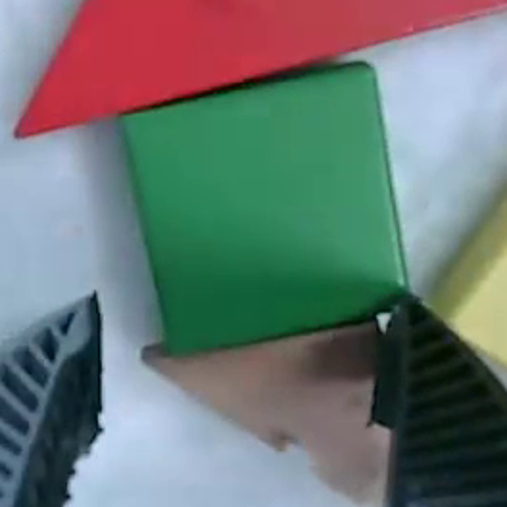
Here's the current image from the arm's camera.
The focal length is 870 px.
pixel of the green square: (265, 204)
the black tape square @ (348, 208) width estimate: No black tape square visible
